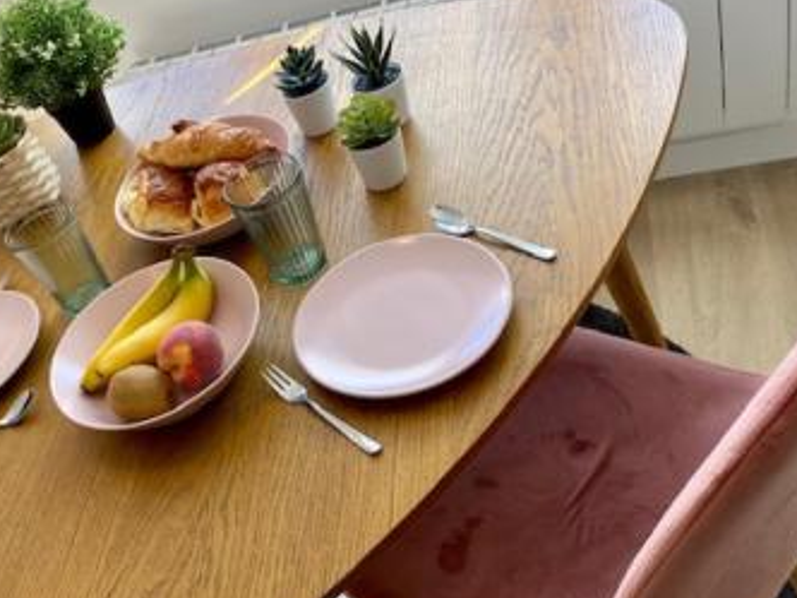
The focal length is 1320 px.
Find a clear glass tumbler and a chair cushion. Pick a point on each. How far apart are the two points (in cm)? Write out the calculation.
Clear glass tumbler: at (279, 217), depth ≈ 123.5 cm
Chair cushion: at (550, 522), depth ≈ 125.5 cm
Gap in the image plane ≈ 38.6 cm
Depth gap = 125.5 - 123.5 = 2.0 cm
Total distance = √(gap in the image plane² + depth gap²) = √(38.6² + 2.0²) = 38.7 cm
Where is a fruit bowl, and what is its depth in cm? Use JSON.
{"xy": [114, 311], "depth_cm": 131.6}
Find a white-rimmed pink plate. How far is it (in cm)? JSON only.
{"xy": [402, 315], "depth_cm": 119.5}
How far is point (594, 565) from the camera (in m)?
1.212
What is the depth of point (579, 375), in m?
1.358
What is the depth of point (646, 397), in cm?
131.3
